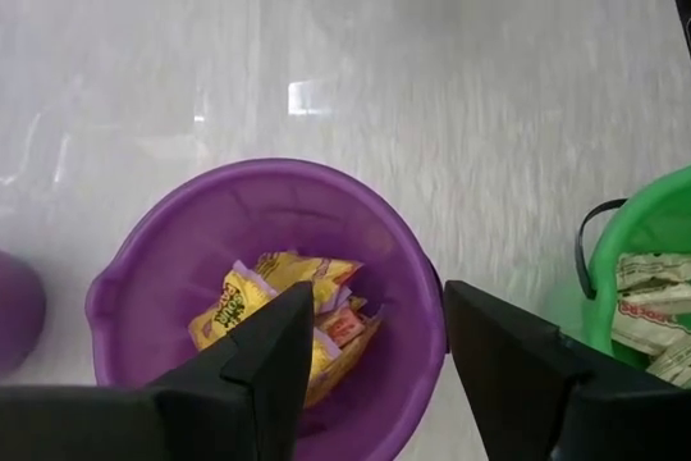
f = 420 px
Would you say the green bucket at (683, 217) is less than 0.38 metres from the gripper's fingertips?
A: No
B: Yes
B
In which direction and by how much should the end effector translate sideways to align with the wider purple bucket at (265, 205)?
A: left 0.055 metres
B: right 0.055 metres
A
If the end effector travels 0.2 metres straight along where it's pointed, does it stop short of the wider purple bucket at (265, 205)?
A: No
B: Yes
A
